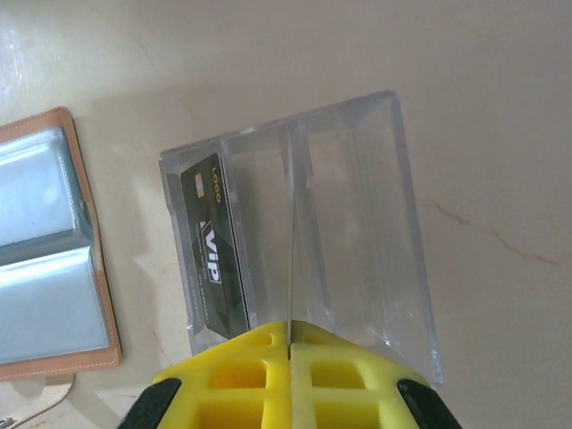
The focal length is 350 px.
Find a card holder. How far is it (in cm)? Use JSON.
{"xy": [58, 330], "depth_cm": 21.2}
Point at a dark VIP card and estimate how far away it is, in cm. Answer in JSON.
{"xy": [219, 281], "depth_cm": 16.4}
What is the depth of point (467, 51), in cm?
16.4
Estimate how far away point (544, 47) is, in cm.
15.7
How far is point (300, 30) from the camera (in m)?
0.180
